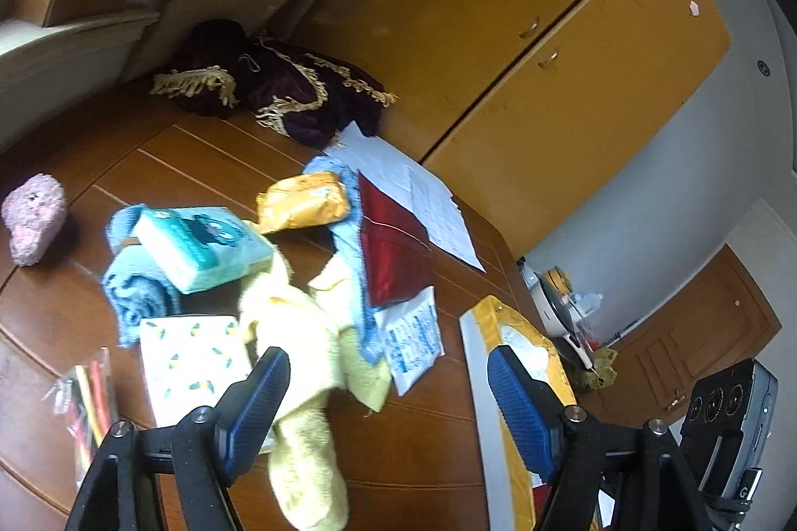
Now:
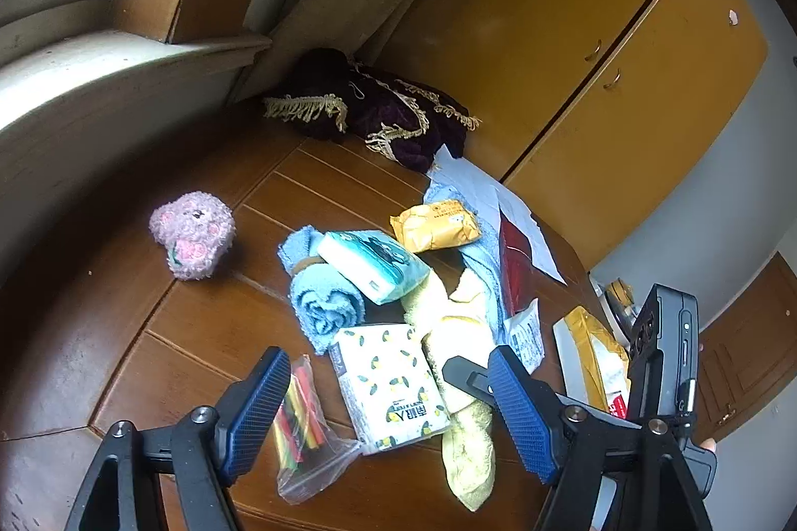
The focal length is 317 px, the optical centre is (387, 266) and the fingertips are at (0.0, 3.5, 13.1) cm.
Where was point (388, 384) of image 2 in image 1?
[187, 388]
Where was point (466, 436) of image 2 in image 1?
[294, 458]
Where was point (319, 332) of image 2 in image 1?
[128, 322]
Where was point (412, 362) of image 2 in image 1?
[226, 363]
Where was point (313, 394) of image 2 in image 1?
[105, 391]
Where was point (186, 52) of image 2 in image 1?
[56, 33]
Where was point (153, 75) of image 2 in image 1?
[20, 60]
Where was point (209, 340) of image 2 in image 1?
[32, 329]
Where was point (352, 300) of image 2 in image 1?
[159, 287]
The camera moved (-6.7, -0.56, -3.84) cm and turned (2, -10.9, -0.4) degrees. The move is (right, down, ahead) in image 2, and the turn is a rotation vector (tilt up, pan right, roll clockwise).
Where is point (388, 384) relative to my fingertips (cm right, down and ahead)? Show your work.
Match in image 1: (187, 388)
Lens distortion: too large to triangulate
Depth by eye: about 16.2 cm
Right of the camera: about 0.1 cm
Down from the camera: about 6.3 cm
Offset = (right, down, depth) - fingertips = (0.1, 6.3, 16.2) - (0.0, 3.5, 13.1) = (0.1, 2.8, 3.1) cm
Between the fingers? no
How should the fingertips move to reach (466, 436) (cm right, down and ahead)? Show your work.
Match in image 1: (294, 458)
Lens distortion: too large to triangulate
Depth by eye: about 17.1 cm
Right of the camera: about 4.9 cm
Down from the camera: about 10.5 cm
Offset = (right, down, depth) - fingertips = (4.9, 10.5, 17.1) - (0.0, 3.5, 13.1) = (4.9, 7.0, 4.0) cm
Between the fingers? no
